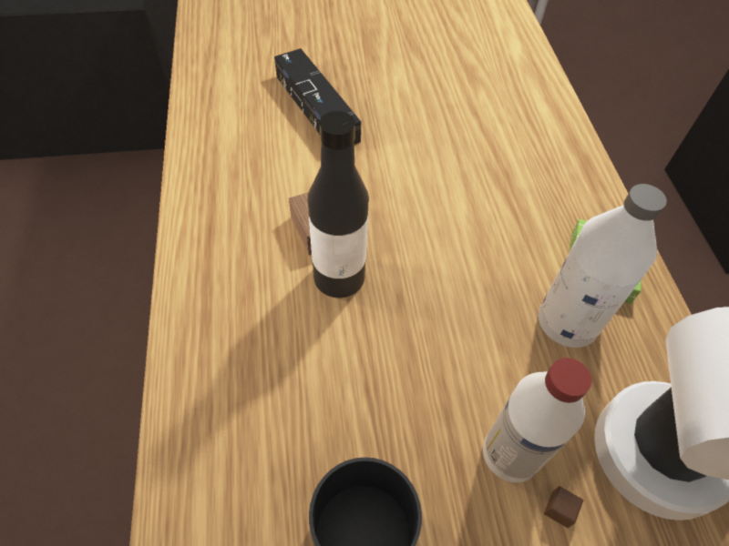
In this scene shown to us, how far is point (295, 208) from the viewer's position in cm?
68.6

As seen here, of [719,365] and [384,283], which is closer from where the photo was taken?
[719,365]

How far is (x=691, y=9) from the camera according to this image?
2.328 metres

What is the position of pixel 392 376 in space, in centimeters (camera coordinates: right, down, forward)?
(2.9, 10.9, 60.6)

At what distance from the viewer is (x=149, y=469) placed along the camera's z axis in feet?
1.788

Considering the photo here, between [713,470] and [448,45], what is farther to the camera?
[448,45]

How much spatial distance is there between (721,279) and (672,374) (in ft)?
4.308

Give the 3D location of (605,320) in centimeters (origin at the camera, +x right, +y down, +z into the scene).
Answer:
(24.6, 4.9, 58.8)

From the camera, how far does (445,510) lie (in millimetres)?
531

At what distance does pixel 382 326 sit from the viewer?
0.640 m

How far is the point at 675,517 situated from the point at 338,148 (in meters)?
0.448

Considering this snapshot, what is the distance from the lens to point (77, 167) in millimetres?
1735

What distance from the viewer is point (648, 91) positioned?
2.021 metres

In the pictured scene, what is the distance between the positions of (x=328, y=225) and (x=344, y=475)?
229 millimetres

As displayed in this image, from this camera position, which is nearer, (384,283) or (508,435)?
(508,435)

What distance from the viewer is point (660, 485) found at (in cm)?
51.6

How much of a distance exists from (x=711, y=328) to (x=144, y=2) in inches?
57.89
